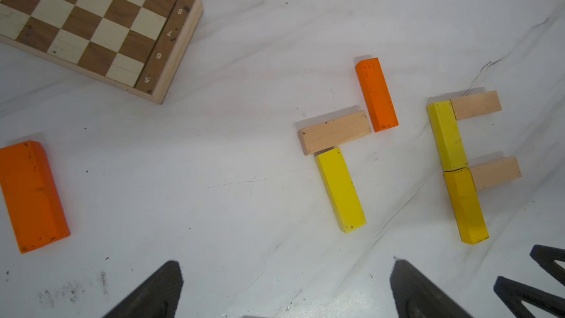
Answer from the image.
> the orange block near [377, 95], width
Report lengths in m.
0.03
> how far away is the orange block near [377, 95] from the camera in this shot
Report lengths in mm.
283
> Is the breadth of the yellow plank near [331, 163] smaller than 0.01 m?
nope
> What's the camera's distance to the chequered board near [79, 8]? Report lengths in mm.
209
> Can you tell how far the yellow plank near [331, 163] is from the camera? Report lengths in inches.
10
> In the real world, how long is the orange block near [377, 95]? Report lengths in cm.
9
